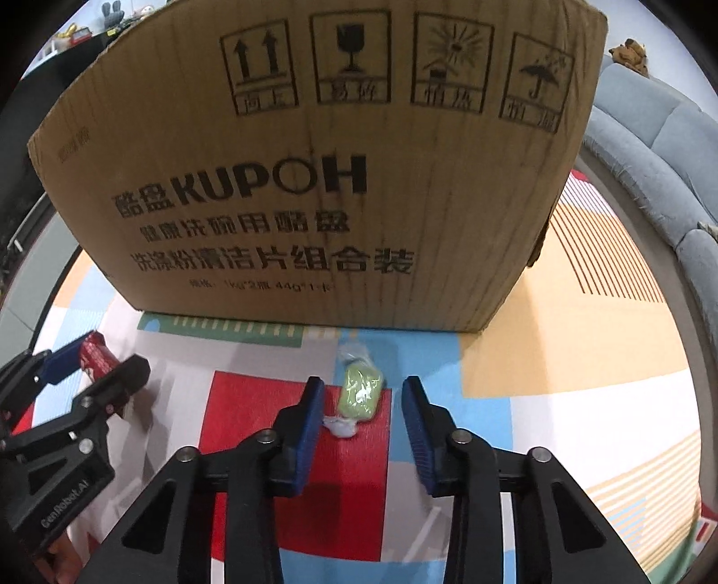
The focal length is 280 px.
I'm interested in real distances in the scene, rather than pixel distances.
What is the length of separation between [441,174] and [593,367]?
0.497 feet

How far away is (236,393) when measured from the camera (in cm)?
12.8

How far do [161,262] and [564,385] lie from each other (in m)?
0.216

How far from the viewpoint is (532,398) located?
119 mm

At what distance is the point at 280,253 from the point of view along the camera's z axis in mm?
95

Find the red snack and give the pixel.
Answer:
[97,357]

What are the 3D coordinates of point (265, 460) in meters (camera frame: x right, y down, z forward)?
(-0.028, 0.043, 0.068)

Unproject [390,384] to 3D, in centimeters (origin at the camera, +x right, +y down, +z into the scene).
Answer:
(1.3, 3.6, 12.8)

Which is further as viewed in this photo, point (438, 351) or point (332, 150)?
point (438, 351)

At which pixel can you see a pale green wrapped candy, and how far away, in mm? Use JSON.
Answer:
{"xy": [361, 393], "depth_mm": 117}

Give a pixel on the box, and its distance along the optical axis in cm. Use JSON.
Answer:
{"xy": [314, 157], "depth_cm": 6.3}

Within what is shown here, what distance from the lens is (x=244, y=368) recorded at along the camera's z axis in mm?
135

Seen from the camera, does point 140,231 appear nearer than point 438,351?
Yes

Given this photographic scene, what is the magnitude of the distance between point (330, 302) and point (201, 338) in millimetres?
89

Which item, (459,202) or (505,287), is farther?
(505,287)

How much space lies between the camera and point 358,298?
11.6 centimetres

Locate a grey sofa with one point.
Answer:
(664, 148)

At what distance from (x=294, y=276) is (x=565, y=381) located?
0.151 metres

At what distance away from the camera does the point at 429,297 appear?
111mm

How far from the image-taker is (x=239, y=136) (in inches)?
2.22

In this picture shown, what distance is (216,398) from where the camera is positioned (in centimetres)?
12.6
